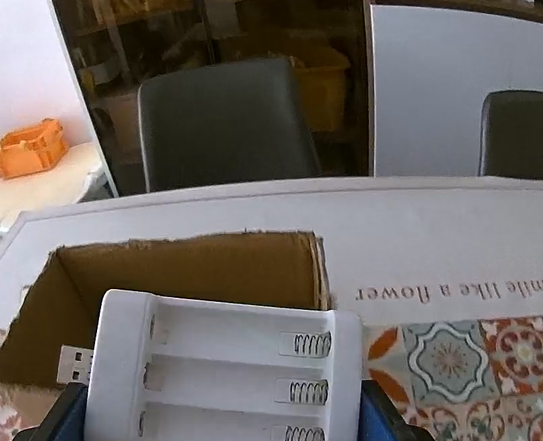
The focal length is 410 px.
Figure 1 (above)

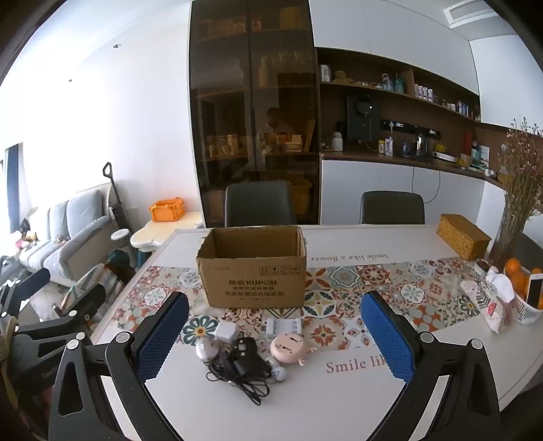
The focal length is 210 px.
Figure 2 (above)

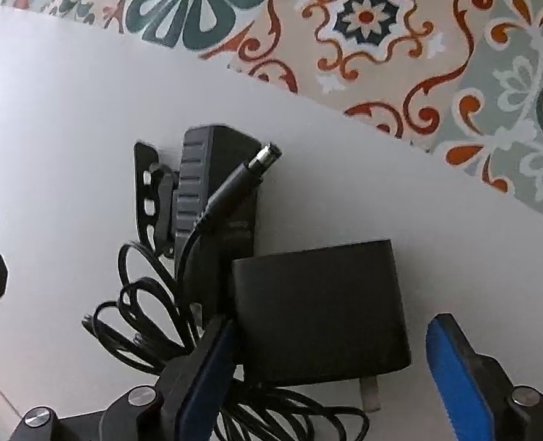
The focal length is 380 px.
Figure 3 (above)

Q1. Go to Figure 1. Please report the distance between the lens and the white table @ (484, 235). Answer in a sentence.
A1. That's 52 cm.

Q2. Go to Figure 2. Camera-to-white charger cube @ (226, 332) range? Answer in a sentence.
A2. It's about 39 cm away.

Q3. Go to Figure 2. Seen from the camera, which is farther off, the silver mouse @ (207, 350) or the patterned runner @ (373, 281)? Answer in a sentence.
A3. My answer is the patterned runner.

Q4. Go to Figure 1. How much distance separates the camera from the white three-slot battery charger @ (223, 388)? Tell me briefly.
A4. Close to 10 cm.

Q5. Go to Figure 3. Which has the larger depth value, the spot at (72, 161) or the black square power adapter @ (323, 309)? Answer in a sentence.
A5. The spot at (72, 161) is more distant.

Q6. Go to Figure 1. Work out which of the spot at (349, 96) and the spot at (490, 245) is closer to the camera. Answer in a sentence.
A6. The spot at (490, 245) is nearer the lens.

